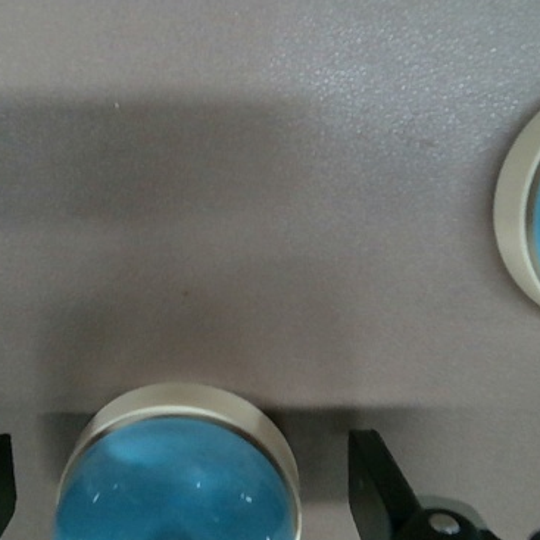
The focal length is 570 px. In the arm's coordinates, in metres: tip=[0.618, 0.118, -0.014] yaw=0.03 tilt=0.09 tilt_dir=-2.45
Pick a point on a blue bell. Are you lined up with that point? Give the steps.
Blue bell: pixel (177, 505)
Going straight down, the gripper lands at: (180, 441)
Error right in the picture ≈ 0.004 m
Error up in the picture ≈ 0.010 m, ignoring height (the point only appears below the landing spot because of the viewpoint)
Picture right, in the arm's axes = (cos(yaw), sin(yaw)) = (cos(0.03), sin(0.03)) = (1.000, 0.030)
Picture up, in the arm's axes = (-sin(yaw), cos(yaw)) = (-0.030, 1.000)
Move = error right × picture right + error up × picture up = 0.004 × (1.000, 0.030) + 0.010 × (-0.030, 1.000) = (0.004, 0.010) m
Target = tip + move = (0.618, 0.118) + (0.004, 0.010) = (0.622, 0.128) m
Length of the move = √(0.004² + 0.010²) = 0.011 m
Lined up (within 0.02 m)? 0.011 < 0.02, so yes
